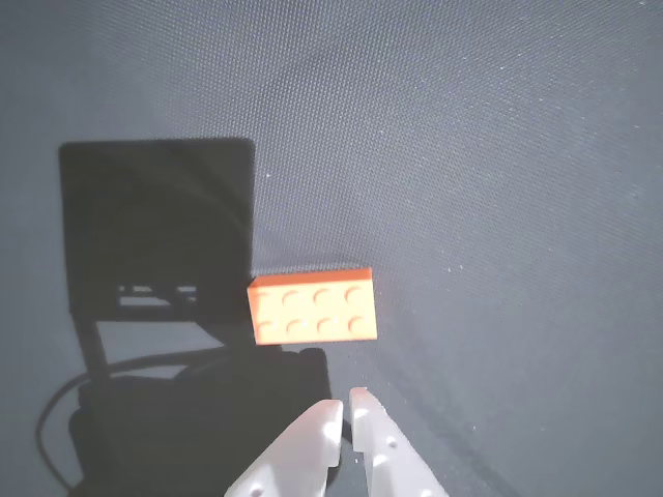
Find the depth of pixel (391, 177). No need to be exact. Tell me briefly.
In camera coordinates, pixel (391, 177) has a depth of 9 cm.
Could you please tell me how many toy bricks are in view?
There is one toy brick in view.
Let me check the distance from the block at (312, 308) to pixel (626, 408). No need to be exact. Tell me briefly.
The straight-line distance between the block at (312, 308) and pixel (626, 408) is 8 cm.
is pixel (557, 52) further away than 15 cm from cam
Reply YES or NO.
NO
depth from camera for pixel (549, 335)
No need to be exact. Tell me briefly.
Along the camera's viewing axis, pixel (549, 335) is 9 cm out.
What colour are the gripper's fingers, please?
White.
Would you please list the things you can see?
A studded toy brick, gripper fingers, a dark textured surface and shadows.
